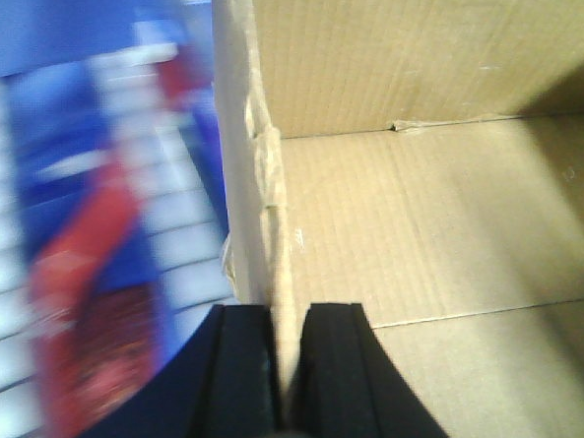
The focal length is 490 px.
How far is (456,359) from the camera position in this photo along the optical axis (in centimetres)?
29.6

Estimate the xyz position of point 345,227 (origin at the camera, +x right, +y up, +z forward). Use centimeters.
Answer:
(3.6, -0.6, 32.9)

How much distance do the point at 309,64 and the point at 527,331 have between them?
21.2 centimetres

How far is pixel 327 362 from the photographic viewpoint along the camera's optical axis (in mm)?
87

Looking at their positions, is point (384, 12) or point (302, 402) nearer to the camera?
point (302, 402)

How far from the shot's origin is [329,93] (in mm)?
319

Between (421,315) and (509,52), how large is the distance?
0.586ft

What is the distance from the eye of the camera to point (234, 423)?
75 mm

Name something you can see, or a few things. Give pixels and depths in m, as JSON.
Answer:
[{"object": "carton", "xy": [418, 228], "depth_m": 0.336}]

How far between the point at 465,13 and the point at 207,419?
0.904 ft

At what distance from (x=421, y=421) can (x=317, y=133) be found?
0.296 meters

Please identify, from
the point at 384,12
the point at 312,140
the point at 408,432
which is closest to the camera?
the point at 408,432

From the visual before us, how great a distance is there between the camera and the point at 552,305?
12.81 inches

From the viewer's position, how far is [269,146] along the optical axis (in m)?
0.115

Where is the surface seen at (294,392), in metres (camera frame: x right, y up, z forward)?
(0.000, -0.031, 0.089)

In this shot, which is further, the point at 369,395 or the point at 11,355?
the point at 11,355

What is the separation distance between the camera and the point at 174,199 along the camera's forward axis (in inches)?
15.16

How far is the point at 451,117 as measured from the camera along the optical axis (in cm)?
37.1
